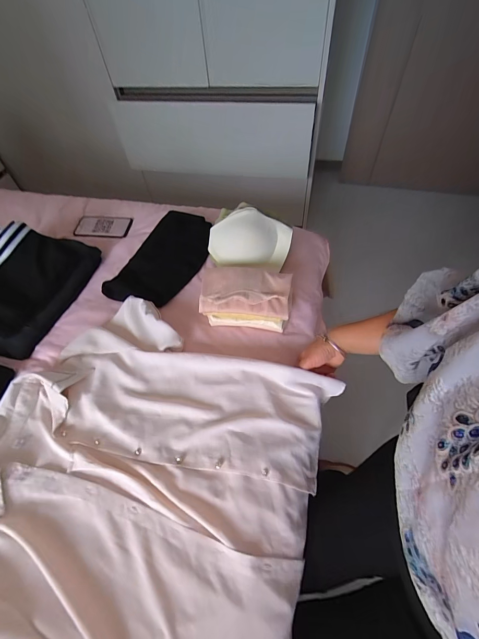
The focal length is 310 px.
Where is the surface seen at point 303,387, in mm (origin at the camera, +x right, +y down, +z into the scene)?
(121, 127, 576)

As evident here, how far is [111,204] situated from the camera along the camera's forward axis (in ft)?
3.124

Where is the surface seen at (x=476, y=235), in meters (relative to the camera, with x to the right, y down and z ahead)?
(1.366, -0.483, 1.772)

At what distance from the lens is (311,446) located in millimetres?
545

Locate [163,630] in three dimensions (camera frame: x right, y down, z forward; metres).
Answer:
(-0.098, 0.401, 0.395)

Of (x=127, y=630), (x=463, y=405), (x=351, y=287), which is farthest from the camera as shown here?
(x=351, y=287)

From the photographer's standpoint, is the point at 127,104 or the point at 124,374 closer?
the point at 124,374

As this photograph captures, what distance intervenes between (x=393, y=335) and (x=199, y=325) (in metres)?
0.396

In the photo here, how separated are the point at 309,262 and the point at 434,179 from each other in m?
1.340

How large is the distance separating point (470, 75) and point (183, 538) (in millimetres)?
1751

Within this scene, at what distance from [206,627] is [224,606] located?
0.031 meters

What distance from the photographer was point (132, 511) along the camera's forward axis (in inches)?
18.85

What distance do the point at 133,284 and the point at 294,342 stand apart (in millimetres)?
389

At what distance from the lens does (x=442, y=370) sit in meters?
0.299

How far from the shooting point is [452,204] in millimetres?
1704

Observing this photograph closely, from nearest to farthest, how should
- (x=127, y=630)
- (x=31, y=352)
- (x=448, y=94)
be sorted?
(x=127, y=630) → (x=31, y=352) → (x=448, y=94)

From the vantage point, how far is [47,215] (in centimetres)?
98.4

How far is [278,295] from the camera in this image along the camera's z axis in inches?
25.12

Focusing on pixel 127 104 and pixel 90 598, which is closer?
pixel 90 598

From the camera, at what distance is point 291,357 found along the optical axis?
0.632m

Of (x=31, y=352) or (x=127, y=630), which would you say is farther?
(x=31, y=352)

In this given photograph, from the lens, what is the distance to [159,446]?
533 millimetres

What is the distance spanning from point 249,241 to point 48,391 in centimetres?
50.9
